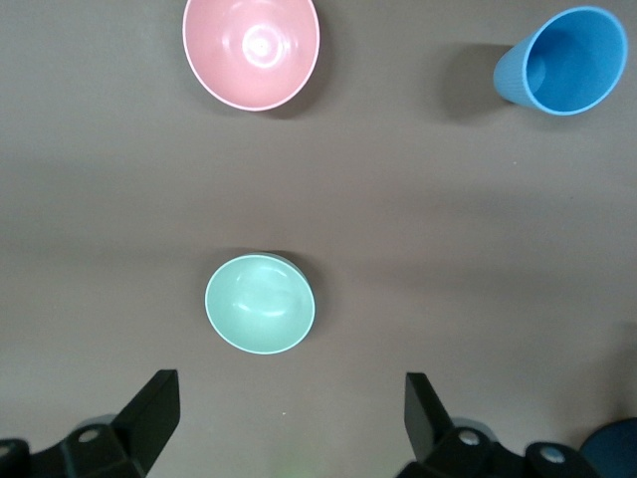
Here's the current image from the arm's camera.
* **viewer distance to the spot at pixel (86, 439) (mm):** 103
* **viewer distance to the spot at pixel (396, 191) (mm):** 467
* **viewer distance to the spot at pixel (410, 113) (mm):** 438
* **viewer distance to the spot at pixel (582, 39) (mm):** 348
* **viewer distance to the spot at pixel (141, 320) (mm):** 547
